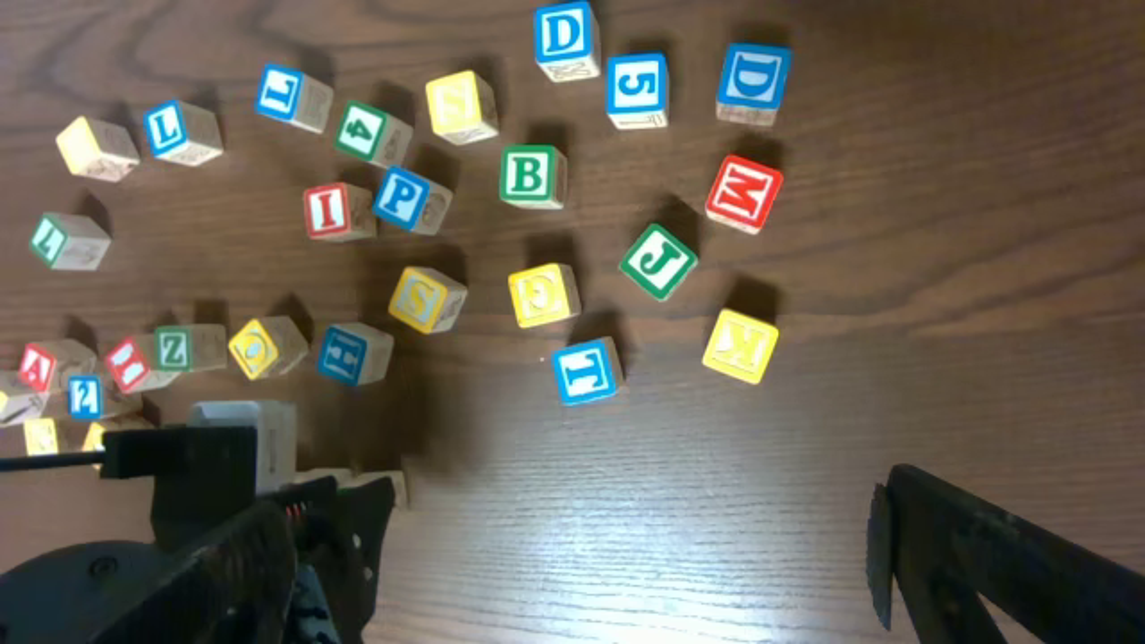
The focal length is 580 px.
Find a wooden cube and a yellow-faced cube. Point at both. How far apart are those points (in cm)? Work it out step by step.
Wooden cube: pixel (426, 301), depth ≈ 33.5 cm
Yellow-faced cube: pixel (542, 287), depth ≈ 31.6 cm
Offset in the image plane ≈ 6.8 cm
Depth offset = 33.5 − 31.6 = 1.9 cm
Distance = √(offset in the image plane² + depth offset²) = √(6.8² + 1.9²) = 7.1 cm
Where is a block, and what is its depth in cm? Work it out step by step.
Pixel: (741, 342)
Edge pixels: (712, 336), (769, 357)
Apparent size = √((769 − 712)² + (357 − 336)²) = 61 px
True size ≈ 3.0 cm
Distance from the camera = focal length × true size ÷ apparent size = 580 × 3.0 ÷ 61 = 28.5 cm
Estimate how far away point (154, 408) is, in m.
0.43
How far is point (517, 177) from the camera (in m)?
0.32
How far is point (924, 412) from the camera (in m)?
0.30
